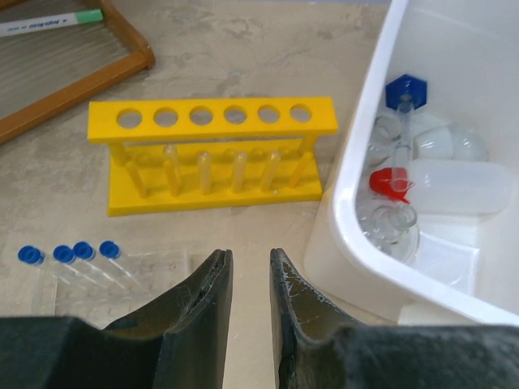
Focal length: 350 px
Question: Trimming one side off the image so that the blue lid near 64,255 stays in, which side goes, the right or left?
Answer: right

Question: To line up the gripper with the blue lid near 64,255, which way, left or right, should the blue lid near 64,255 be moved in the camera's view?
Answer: right

